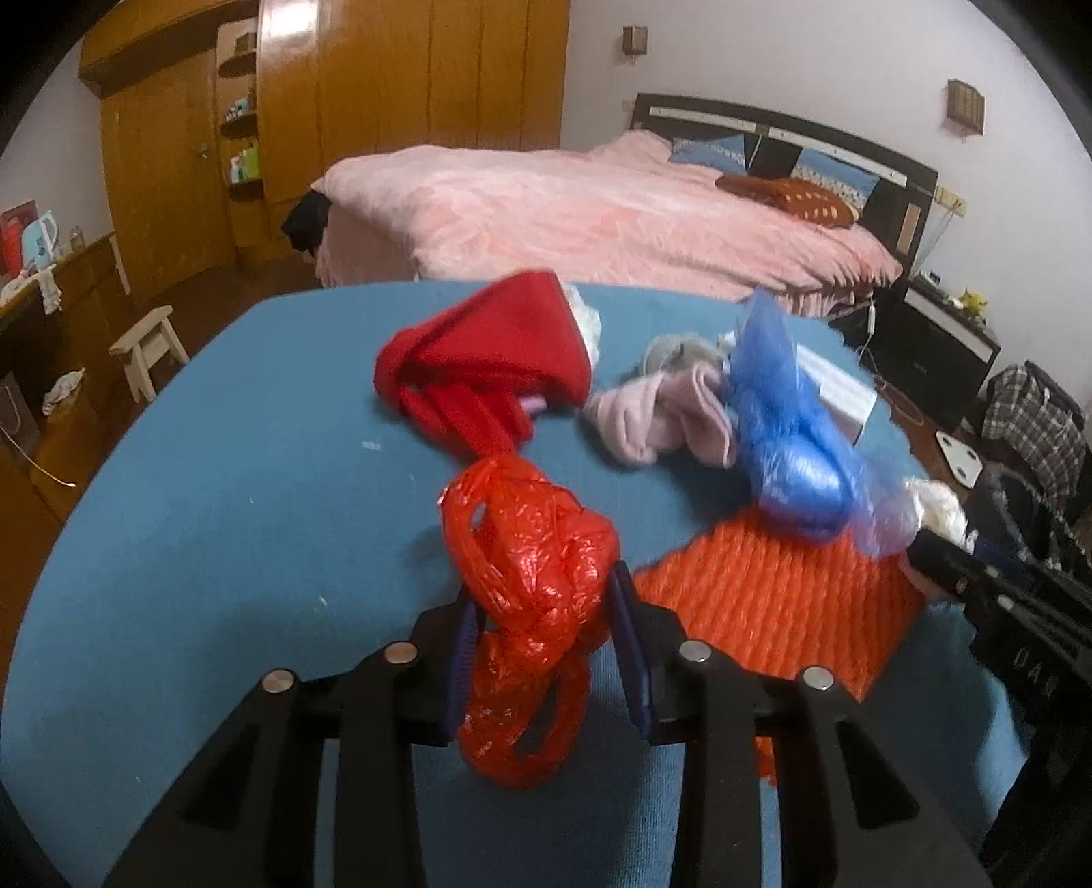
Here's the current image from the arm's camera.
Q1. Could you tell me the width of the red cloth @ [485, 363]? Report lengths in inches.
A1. Around 2.7in across.

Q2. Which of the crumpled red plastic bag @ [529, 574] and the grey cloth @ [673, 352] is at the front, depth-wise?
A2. Looks like the crumpled red plastic bag.

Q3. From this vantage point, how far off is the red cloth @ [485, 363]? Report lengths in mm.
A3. The depth is 183mm.

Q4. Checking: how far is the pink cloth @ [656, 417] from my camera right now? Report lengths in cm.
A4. I'd estimate 17.7cm.

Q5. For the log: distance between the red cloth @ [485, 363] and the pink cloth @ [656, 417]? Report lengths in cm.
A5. It's about 7.9cm.

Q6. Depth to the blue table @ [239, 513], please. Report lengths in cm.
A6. Looks like 15.8cm.

